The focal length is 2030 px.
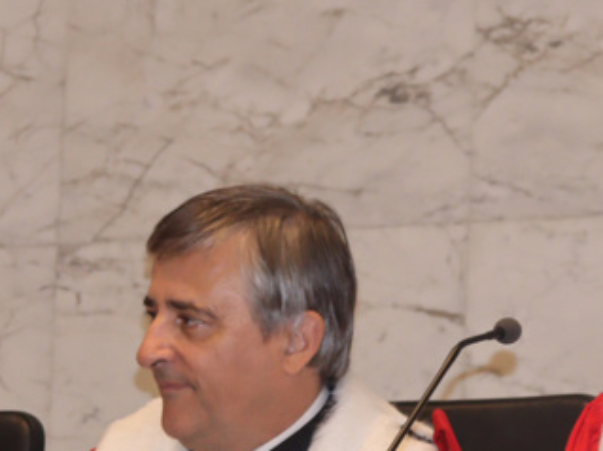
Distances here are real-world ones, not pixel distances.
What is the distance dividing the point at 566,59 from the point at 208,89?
36.4 inches

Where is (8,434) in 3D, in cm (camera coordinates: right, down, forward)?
(-50, 36, 347)

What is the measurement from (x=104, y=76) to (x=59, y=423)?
0.88 metres

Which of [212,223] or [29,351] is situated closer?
[212,223]

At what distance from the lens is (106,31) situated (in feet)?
16.7

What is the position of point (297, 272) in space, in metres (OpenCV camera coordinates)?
(-0.01, 0.08, 3.38)

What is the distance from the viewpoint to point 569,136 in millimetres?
4434

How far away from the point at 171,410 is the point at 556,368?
130 cm

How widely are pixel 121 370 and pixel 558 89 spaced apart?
1.30 m

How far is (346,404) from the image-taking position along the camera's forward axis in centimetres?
340

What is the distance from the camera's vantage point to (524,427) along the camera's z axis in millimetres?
3346

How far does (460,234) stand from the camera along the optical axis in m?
4.57

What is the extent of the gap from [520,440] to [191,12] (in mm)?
1956

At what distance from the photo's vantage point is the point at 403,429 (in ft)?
9.58

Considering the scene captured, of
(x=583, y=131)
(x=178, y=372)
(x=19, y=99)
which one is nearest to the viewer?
(x=178, y=372)

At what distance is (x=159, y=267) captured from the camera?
133 inches

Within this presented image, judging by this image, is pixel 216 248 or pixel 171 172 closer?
pixel 216 248

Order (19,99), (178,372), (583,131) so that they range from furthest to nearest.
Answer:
(19,99) → (583,131) → (178,372)

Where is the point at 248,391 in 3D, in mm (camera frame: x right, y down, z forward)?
(-87, 274, 3334)

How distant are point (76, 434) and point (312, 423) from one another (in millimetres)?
1722

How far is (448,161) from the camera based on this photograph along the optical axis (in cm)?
461

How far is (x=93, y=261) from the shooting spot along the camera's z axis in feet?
16.6

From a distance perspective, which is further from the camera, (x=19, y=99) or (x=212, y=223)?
(x=19, y=99)
